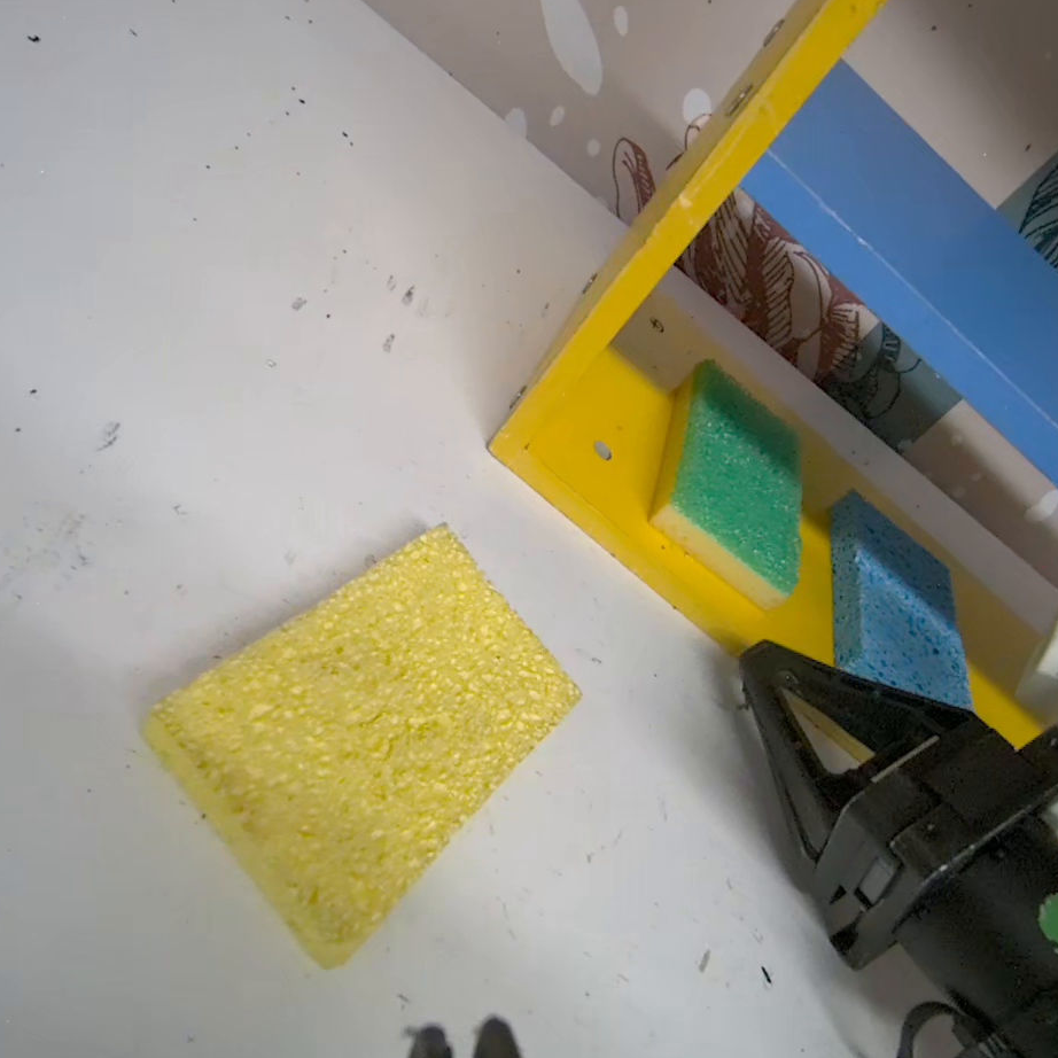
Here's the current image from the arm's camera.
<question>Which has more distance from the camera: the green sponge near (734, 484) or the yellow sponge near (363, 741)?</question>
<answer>That's the green sponge.</answer>
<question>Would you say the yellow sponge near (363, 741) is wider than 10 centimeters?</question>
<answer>No.</answer>
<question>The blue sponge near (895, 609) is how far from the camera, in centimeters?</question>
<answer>Its depth is about 38.6 centimeters.</answer>
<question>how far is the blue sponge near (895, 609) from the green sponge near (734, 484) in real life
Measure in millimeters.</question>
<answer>About 110 millimeters apart.</answer>
